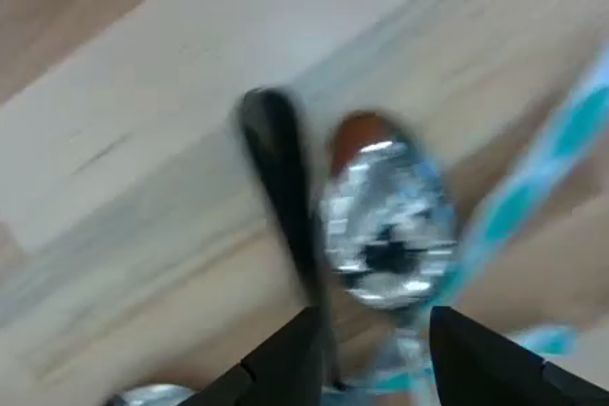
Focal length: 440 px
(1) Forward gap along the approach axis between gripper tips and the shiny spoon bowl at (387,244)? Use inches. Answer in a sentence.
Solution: For the fingertips to be even with the shiny spoon bowl at (387,244), the arm must advance 1.4 in.
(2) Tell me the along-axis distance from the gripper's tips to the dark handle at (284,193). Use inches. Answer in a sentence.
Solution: The along-axis distance from the fingertips to the dark handle at (284,193) works out to 1.7 in.
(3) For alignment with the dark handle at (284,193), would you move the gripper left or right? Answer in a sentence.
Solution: With the gripper as reference, the dark handle at (284,193) sits to the left.
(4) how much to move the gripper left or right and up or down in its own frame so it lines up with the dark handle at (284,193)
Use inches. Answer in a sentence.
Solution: In the gripper frame, pointing the fingers straight at the dark handle at (284,193) calls for a shift of 1.1 in left and 0.9 in up.
